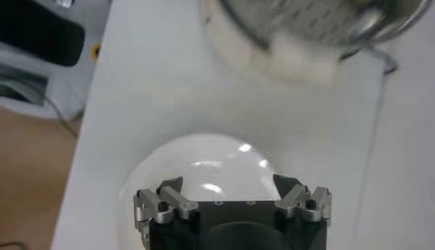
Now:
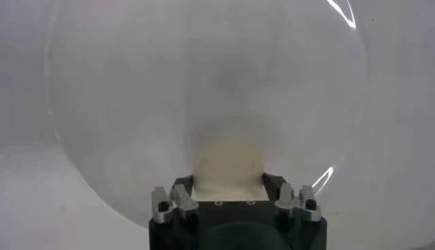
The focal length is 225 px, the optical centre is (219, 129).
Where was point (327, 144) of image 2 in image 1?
out of view
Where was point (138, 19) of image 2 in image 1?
[169, 175]
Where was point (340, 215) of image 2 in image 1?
out of view
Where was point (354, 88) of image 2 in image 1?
hidden
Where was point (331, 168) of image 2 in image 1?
out of view
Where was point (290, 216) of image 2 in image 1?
on the gripper
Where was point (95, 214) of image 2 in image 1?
out of view
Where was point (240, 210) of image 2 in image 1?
on the gripper
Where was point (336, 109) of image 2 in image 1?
hidden
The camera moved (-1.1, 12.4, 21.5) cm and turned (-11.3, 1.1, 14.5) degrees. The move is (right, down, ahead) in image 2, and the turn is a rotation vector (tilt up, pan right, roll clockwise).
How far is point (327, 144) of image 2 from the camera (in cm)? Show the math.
In image 1: out of view, so can't triangulate
Depth ≈ 27.2 cm
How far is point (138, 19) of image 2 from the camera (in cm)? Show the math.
In image 1: (169, 175)
Lens distortion: small
Without the rotation = (169, 175) rotated by (11.3, -1.1, -14.5) degrees = (173, 142)
Shift in y = 142 − 19 = 123 px
Pixels from centre = 142 − 129 = 13 px
Depth = (focal length × move down − pixels from centre × move ahead) ÷ shift = (225 × 12.4 − 13 × 21.5) ÷ 123 = (2790 − 279.5) ÷ 123 = 2510.5 ÷ 123 = 20.4 cm
